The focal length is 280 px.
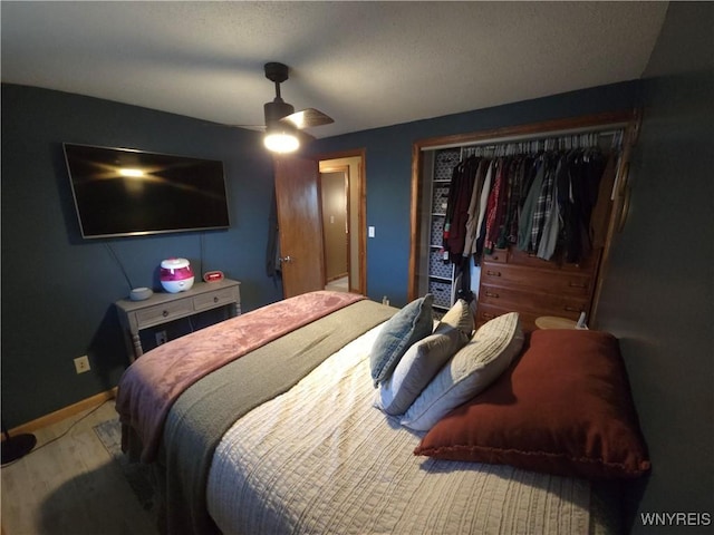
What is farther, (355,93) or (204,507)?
(355,93)

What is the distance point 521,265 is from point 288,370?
2.09 metres

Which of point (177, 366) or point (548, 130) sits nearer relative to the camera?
point (177, 366)

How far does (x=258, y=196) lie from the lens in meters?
3.01

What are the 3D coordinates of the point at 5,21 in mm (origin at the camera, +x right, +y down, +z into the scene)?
(-1421, -993, 1118)

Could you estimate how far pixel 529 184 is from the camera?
88.3 inches

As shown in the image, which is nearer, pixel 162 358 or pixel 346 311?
pixel 162 358

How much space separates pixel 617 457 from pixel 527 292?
6.42ft

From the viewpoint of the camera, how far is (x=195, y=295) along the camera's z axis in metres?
2.27

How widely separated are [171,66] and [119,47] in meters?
0.23

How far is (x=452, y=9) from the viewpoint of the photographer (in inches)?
43.7

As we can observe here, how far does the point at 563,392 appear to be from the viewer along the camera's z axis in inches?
29.9

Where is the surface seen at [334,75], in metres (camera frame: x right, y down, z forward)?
(-0.14, -1.15, 1.66)

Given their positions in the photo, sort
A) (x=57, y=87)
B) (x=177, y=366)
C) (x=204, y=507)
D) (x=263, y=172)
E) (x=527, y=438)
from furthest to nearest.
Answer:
(x=263, y=172), (x=57, y=87), (x=177, y=366), (x=204, y=507), (x=527, y=438)

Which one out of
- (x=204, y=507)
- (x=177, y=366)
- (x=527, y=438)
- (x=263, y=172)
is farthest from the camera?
(x=263, y=172)

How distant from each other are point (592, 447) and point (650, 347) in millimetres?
300

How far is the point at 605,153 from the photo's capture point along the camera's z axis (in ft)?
6.72

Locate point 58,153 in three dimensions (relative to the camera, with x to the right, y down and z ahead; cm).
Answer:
(-196, -75, 182)

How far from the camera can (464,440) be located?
2.52ft

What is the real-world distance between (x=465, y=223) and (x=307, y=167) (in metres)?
1.86

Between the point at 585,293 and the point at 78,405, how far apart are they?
3.87m

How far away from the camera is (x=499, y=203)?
2.35m

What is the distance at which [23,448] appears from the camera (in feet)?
5.55
